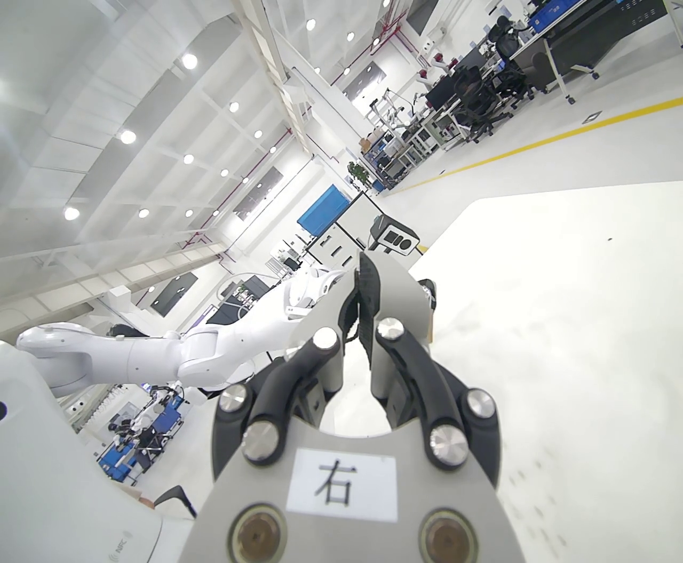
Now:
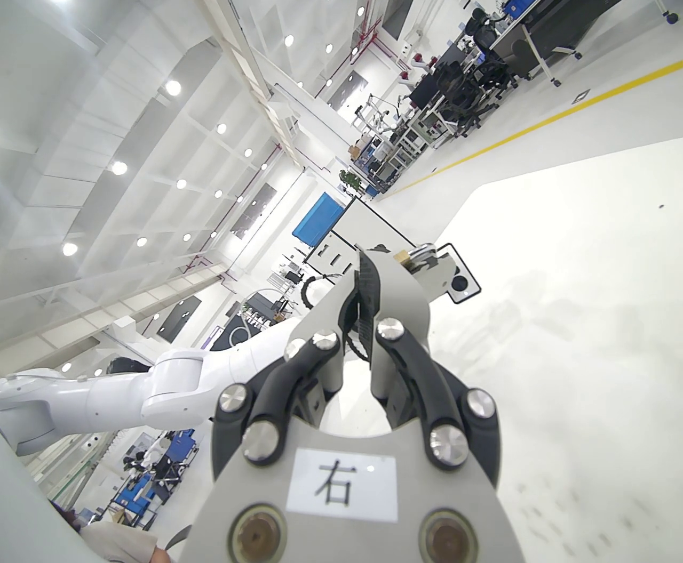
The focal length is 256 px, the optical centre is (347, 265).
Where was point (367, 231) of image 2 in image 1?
[369, 226]
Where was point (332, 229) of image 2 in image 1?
[336, 221]
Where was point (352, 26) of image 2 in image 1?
[376, 16]
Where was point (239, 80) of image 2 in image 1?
[257, 60]
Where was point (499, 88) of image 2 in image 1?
[515, 98]
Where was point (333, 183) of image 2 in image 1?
[340, 173]
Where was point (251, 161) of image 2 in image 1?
[260, 143]
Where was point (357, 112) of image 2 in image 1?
[372, 105]
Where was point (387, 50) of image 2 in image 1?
[409, 44]
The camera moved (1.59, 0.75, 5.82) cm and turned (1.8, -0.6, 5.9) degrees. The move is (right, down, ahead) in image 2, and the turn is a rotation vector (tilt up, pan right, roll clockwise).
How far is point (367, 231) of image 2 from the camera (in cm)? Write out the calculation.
In image 1: (369, 226)
Lens distortion: small
With the camera's turn undone = (369, 226) rotated by (-1.8, 0.6, -5.9) degrees = (368, 232)
Shift in x = 368 - 367 = 1 px, too small to triangulate
Depth by eye ≈ 236.8 cm
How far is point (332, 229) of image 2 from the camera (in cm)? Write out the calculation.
In image 1: (336, 221)
Lens distortion: small
With the camera's turn undone = (336, 221) rotated by (-1.8, 0.6, -5.9) degrees = (335, 230)
Shift in x = 335 - 332 = 3 px, too small to triangulate
Depth by eye ≈ 229.7 cm
